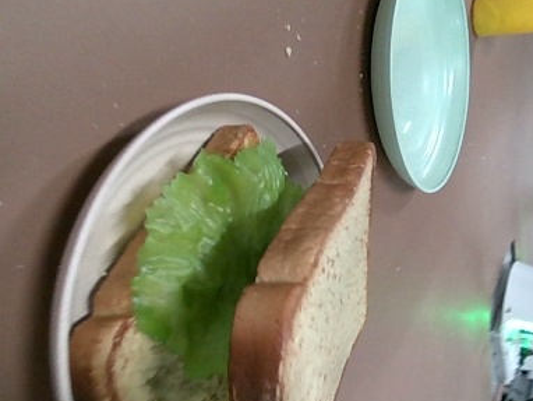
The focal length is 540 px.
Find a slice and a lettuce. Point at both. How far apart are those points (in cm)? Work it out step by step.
Slice: at (299, 317), depth ≈ 18.4 cm
Lettuce: at (215, 218), depth ≈ 23.5 cm
Difference in the image plane ≈ 5.3 cm
Depth difference = 23.5 - 18.4 = 5.1 cm
Distance = √(difference in the image plane² + depth difference²) = √(5.3² + 5.1²) = 7.4 cm
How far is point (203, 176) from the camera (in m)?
0.24
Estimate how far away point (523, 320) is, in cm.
89.8
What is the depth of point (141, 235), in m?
0.23
